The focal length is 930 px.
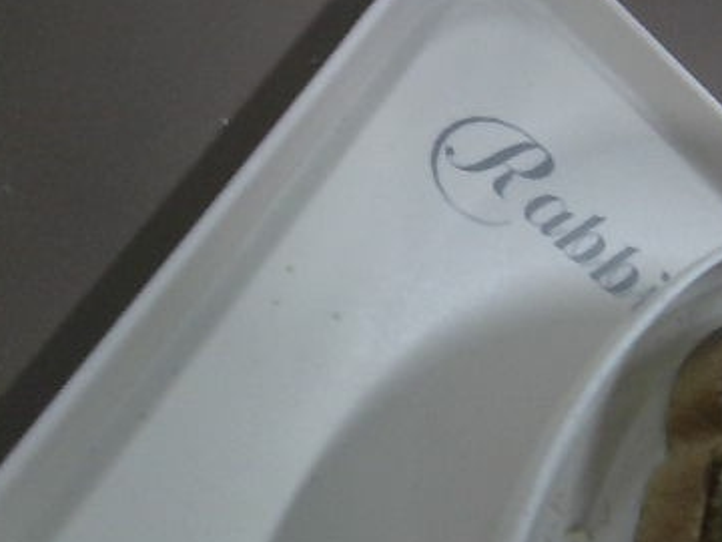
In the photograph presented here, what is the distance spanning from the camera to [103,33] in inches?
6.93

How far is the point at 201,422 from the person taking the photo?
0.551ft

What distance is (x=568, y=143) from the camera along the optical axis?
0.21 meters

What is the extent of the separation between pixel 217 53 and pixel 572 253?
0.292ft

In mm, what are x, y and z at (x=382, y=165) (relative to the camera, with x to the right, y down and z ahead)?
(4, -22, 193)

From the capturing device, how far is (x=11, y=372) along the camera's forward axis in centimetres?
15.8

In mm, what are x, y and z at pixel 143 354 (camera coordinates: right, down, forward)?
(-38, 15, 164)

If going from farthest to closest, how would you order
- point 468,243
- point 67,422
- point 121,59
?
point 468,243 > point 121,59 > point 67,422

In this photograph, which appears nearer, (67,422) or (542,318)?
(67,422)

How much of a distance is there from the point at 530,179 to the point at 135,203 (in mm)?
88

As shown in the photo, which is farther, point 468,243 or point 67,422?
point 468,243

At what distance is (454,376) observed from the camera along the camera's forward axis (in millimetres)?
191

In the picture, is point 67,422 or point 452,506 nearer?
point 67,422

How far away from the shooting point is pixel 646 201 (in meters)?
0.22

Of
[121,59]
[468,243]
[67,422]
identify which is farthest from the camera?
[468,243]

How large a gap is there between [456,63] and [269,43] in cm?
4.3

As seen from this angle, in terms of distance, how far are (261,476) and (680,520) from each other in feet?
0.25

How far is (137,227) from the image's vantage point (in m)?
0.17

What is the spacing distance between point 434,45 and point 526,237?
0.05 metres

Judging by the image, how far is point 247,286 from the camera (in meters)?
0.18

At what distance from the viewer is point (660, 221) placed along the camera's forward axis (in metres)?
0.22

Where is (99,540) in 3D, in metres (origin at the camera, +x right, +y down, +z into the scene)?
(-0.043, 0.045, 0.157)

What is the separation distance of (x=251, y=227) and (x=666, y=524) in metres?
0.09
